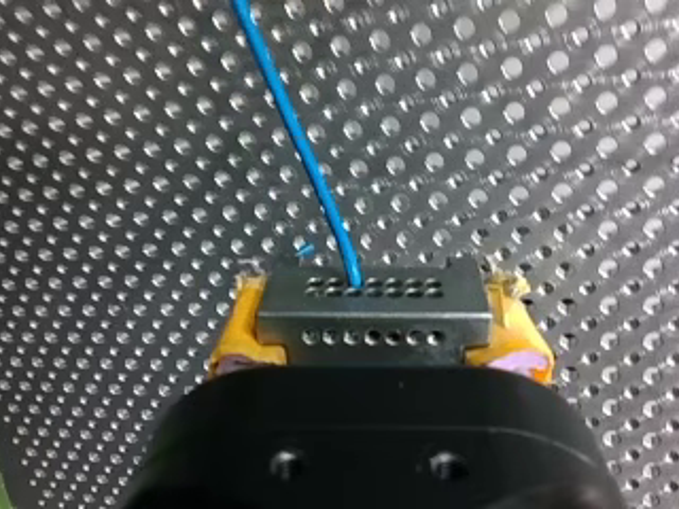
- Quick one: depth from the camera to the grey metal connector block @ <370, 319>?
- 11.5 cm
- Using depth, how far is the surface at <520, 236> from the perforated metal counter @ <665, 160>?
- 7.4 cm
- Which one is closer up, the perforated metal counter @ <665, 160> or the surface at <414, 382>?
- the surface at <414, 382>
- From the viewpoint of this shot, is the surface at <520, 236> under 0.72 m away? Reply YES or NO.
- YES
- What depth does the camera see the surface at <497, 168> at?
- 30.8 cm
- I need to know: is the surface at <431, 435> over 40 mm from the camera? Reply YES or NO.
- YES
